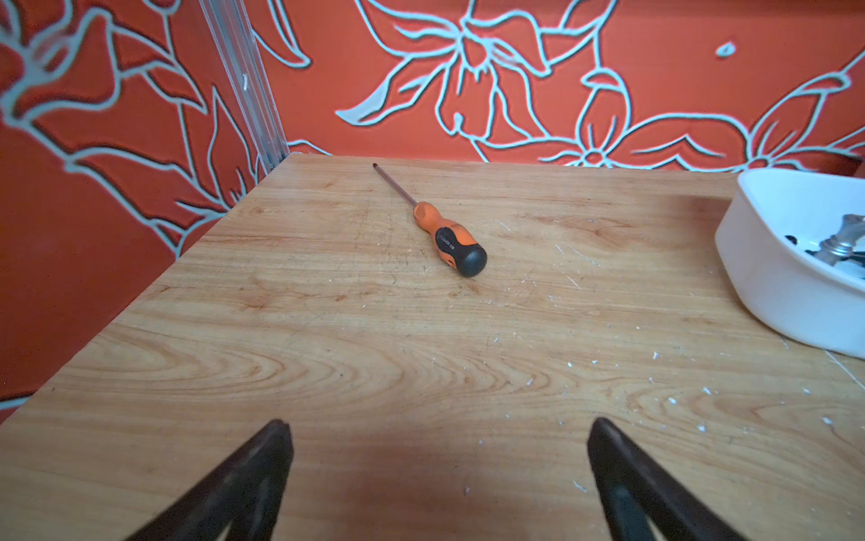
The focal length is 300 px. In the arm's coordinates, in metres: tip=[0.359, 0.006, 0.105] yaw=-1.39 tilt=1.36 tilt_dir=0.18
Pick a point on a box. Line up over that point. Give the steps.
Box: pixel (772, 285)
Spot straight below the gripper: (440, 518)
Gap right in the picture ≈ 0.245 m
Gap up in the picture ≈ 0.117 m
Picture right, in the arm's axes = (cos(yaw), sin(yaw)) = (cos(-1.39), sin(-1.39)) = (0.180, -0.984)
Picture up, in the arm's axes = (-sin(yaw), cos(yaw)) = (0.984, 0.180)
Move = gap right × picture right + gap up × picture up = 0.245 × (0.180, -0.984) + 0.117 × (0.984, 0.180) = (0.159, -0.220) m
Goal = tip + move = (0.359, 0.006) + (0.159, -0.220) = (0.518, -0.214) m
Length of the move = √(0.159² + (-0.220)²) = 0.271 m
Lined up to begin with (within 0.02 m)? 0.271 ≥ 0.02, so no
